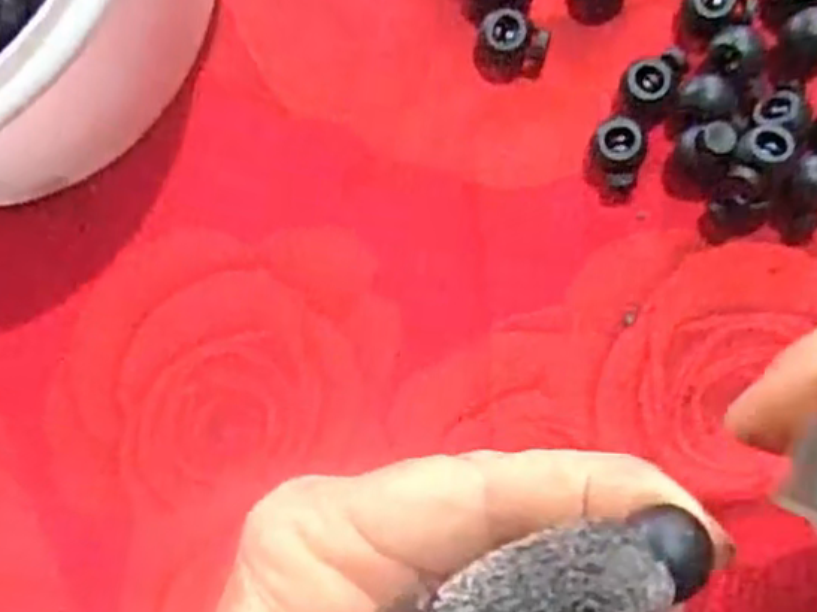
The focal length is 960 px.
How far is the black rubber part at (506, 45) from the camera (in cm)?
26.8
